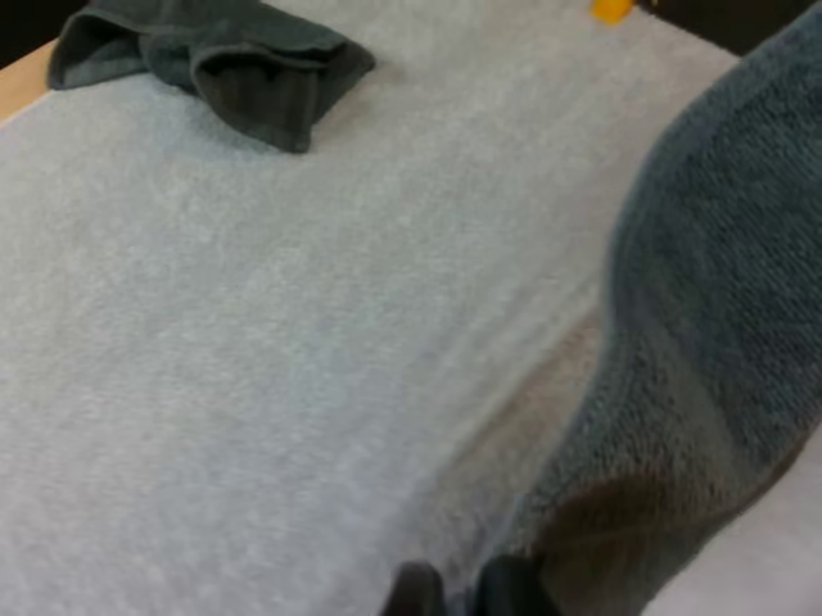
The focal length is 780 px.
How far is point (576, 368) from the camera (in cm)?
43.9
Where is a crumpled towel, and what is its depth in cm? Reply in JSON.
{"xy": [220, 58], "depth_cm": 51.1}
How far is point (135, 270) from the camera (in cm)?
45.9
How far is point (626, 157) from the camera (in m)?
0.524
